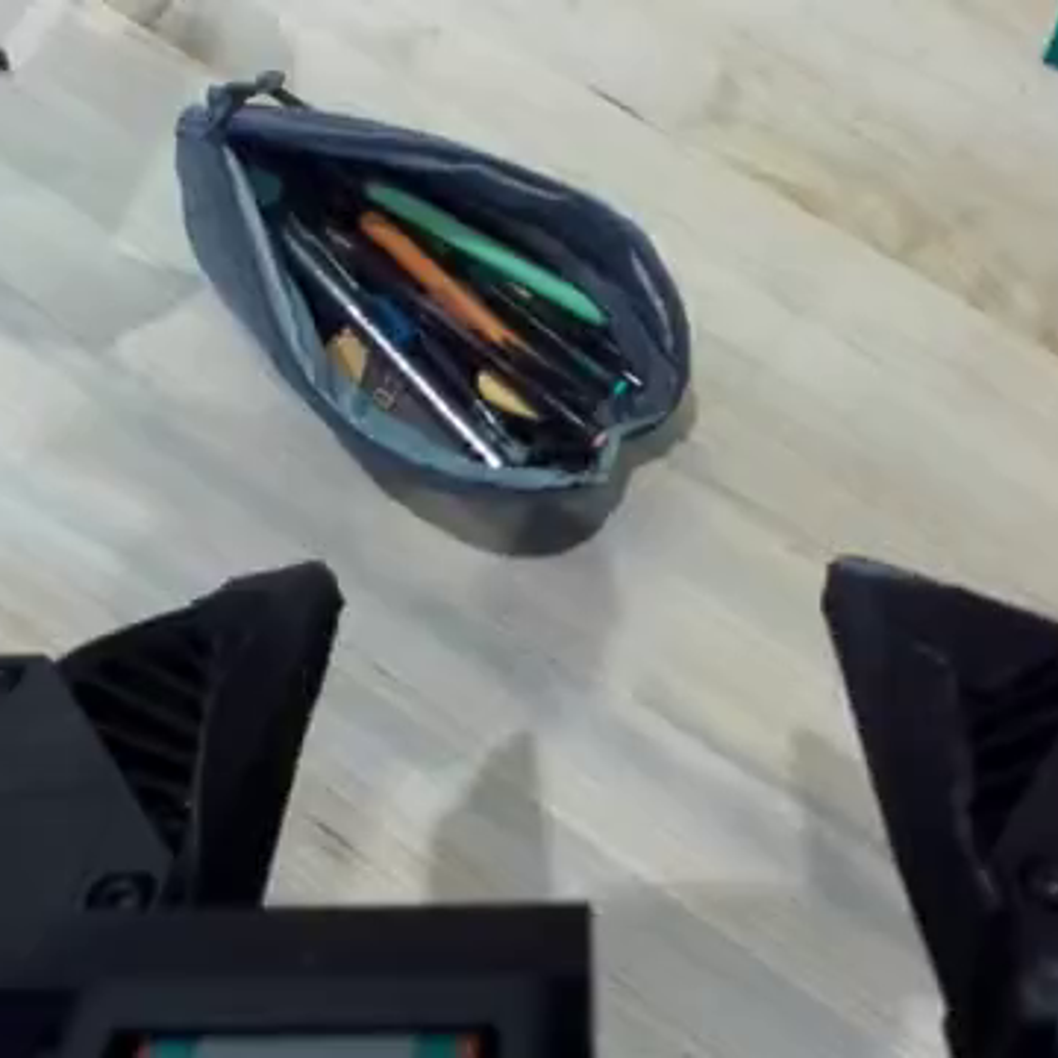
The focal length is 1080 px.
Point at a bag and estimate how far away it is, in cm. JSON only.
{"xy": [592, 245], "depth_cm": 40.1}
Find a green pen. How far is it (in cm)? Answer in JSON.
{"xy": [401, 204], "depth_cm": 43.3}
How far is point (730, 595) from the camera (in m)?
0.443
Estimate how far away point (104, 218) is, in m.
0.487
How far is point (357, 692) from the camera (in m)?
0.434
